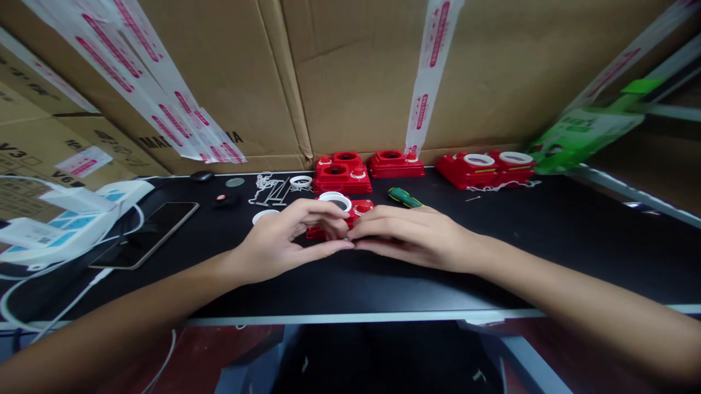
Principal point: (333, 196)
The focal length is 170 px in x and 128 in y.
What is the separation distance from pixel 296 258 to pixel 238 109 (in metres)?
0.382

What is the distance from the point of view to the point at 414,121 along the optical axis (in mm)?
368

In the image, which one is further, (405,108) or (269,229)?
(405,108)

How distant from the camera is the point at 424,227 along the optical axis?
14.2cm

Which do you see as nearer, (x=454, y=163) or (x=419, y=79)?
(x=419, y=79)

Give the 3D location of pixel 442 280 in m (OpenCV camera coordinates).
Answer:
(0.143, 0.146, 0.225)

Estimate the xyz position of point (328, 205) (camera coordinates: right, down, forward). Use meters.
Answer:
(-0.004, 0.011, 0.159)

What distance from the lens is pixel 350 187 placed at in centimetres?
36.5

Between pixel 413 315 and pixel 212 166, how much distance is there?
1.859 ft

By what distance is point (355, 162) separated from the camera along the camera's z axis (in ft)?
1.273

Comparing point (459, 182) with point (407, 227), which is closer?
point (407, 227)

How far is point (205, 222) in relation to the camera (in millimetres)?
342

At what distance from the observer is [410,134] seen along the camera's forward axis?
1.285ft

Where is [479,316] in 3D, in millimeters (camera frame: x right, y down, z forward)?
(180, 196, 211)

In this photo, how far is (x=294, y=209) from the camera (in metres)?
0.152

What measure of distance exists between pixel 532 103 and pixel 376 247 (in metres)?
0.499

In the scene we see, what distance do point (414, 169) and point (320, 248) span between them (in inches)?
13.60

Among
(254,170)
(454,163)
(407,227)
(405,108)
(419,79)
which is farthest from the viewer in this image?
(254,170)

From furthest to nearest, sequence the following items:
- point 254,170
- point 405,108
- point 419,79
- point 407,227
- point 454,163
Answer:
point 254,170 → point 454,163 → point 405,108 → point 419,79 → point 407,227

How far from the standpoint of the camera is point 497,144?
1.362ft

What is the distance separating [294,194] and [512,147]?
549 mm

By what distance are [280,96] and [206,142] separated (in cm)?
22.6

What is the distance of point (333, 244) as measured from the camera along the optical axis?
6.88 inches
